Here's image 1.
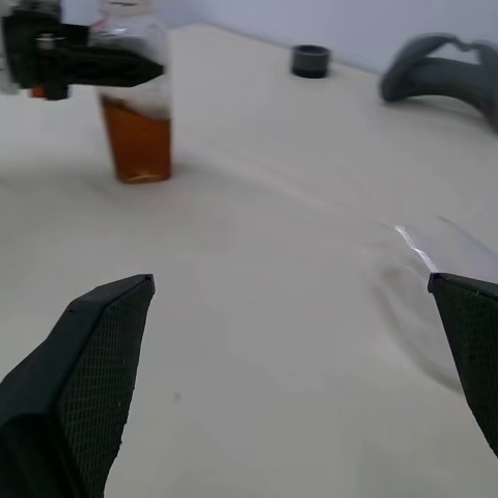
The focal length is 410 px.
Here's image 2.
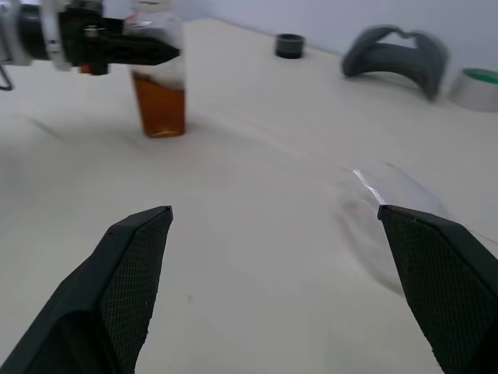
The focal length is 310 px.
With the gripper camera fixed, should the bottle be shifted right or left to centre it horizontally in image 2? right
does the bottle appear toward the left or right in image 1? left
